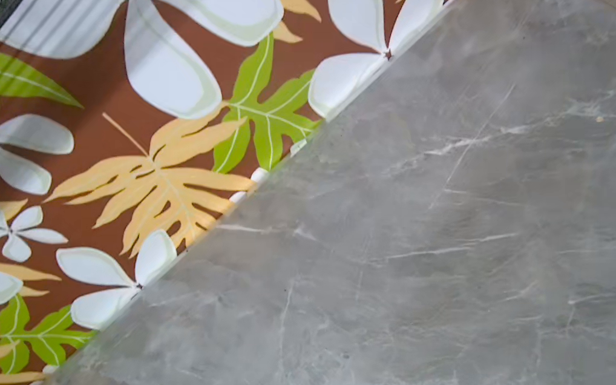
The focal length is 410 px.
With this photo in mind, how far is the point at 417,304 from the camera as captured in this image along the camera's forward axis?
323mm

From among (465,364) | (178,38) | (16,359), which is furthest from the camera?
(16,359)

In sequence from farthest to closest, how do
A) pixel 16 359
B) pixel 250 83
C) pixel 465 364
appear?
pixel 16 359
pixel 250 83
pixel 465 364

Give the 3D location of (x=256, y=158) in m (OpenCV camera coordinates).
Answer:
(-0.062, -0.040, 0.609)

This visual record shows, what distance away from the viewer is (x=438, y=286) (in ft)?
1.042

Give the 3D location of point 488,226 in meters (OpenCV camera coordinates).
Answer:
(0.148, 0.025, 0.310)

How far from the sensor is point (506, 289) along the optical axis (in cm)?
27.4

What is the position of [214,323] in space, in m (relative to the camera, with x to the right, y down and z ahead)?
(-0.105, 0.147, 0.509)

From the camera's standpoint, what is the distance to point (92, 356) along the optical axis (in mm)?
678

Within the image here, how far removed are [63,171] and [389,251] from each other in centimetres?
41.8

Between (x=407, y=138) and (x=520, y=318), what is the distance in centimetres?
22.4

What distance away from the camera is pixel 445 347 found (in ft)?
0.940

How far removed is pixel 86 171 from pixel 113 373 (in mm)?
254

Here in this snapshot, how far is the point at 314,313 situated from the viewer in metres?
0.402

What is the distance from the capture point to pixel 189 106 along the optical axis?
21.73 inches

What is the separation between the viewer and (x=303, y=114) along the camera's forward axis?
22.79 inches

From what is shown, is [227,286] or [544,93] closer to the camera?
[544,93]

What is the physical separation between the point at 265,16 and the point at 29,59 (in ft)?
0.762

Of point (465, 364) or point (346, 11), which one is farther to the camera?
point (346, 11)

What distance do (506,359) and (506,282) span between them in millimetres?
54

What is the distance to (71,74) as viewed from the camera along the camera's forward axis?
515mm

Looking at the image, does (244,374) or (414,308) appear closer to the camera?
(414,308)

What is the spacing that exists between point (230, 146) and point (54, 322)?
1.322 ft
